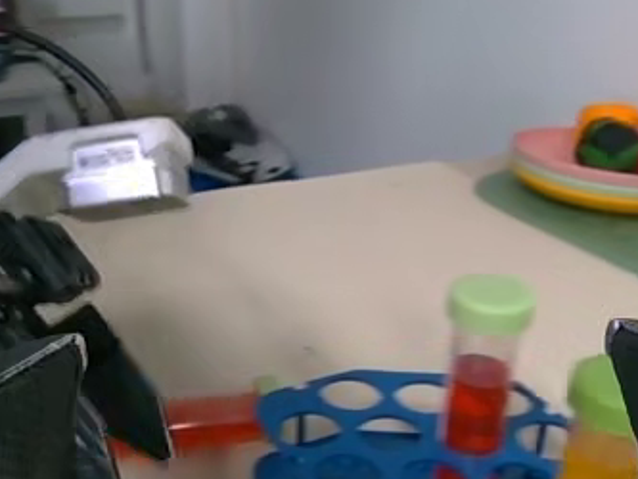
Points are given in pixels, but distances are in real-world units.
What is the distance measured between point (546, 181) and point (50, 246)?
571 mm

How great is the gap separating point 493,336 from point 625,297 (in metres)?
0.32

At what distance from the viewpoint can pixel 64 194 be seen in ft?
0.76

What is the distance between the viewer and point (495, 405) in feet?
1.05

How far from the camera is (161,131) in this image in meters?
0.23

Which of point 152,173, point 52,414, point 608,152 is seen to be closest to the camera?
point 52,414

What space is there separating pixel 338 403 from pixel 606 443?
0.16 m

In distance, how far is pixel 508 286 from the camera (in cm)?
31.3

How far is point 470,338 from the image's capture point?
308 mm

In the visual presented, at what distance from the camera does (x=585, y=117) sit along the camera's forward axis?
0.80m

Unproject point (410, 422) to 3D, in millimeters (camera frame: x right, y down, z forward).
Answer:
(43, 85, 350)

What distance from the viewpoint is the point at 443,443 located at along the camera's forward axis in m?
0.33

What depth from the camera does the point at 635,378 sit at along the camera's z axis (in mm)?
97

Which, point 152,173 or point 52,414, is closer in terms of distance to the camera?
point 52,414

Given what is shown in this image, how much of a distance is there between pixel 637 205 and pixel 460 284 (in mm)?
446

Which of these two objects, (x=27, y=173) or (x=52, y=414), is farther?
(x=27, y=173)

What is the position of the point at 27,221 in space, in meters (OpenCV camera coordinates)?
(-0.097, -0.006, 0.249)
